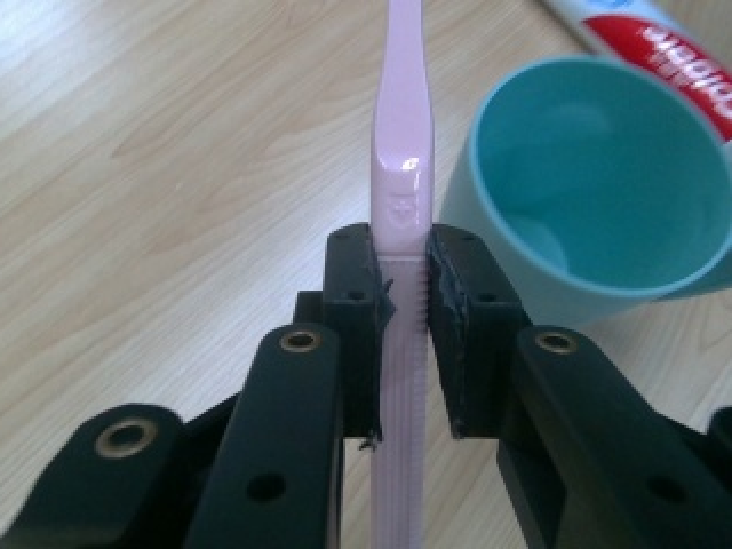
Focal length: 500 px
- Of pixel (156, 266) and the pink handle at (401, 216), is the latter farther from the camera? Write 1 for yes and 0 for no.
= 0
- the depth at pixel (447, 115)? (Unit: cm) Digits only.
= 27.5
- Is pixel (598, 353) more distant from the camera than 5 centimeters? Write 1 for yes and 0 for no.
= 1
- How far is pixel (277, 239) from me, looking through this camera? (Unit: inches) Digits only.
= 9.5
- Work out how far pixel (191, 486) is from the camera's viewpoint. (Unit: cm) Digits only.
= 6.4
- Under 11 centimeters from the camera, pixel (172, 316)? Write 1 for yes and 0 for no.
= 0
